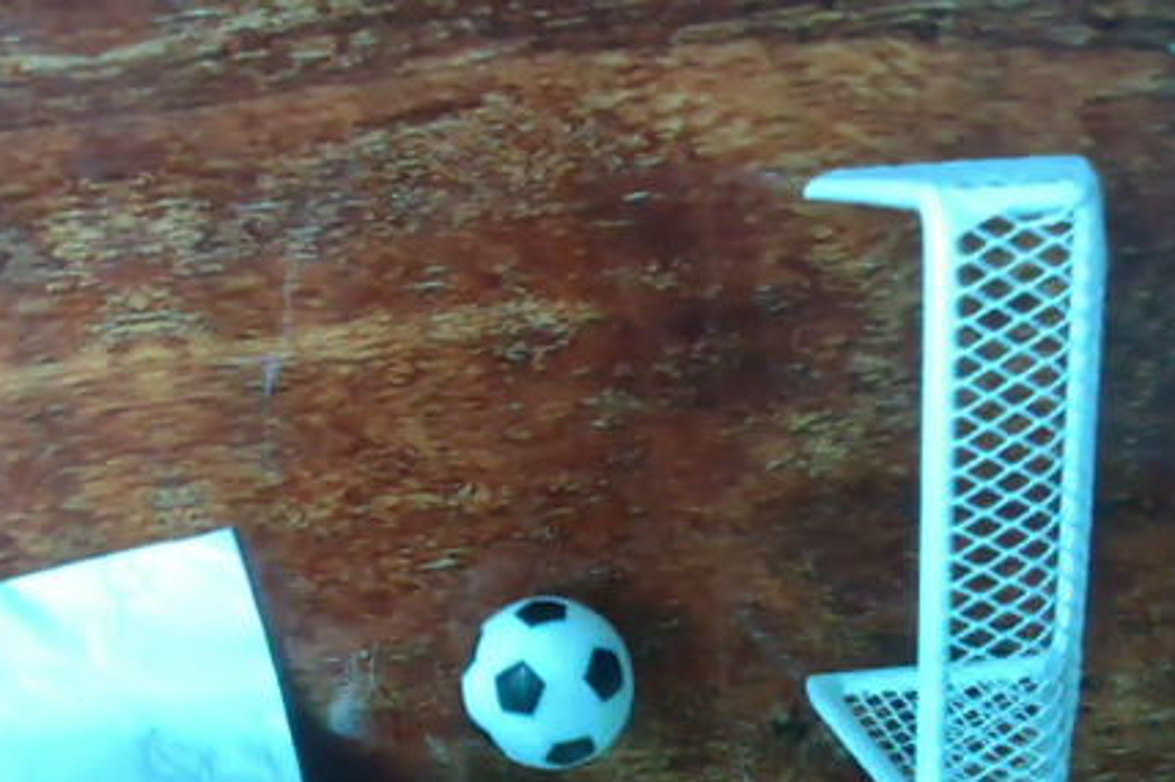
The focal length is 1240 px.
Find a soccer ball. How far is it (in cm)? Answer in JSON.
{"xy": [553, 673], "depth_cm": 24.8}
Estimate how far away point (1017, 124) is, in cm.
25.5
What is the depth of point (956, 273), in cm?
19.7
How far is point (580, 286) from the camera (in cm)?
26.0
